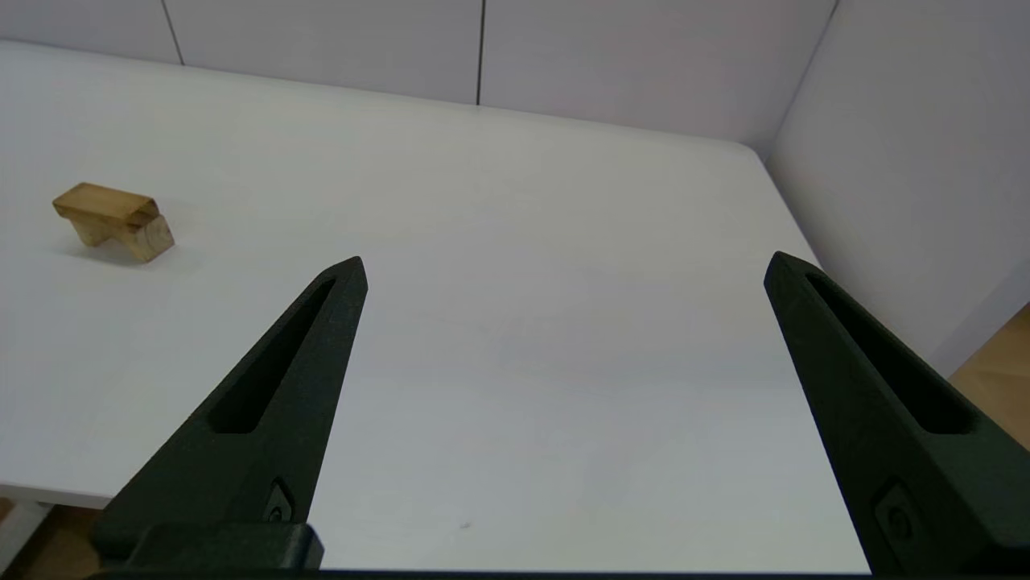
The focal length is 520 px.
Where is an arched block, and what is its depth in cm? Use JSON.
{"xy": [113, 220], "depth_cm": 36.6}
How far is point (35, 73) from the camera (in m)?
0.613
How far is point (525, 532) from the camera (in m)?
0.264
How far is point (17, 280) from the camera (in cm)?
36.1
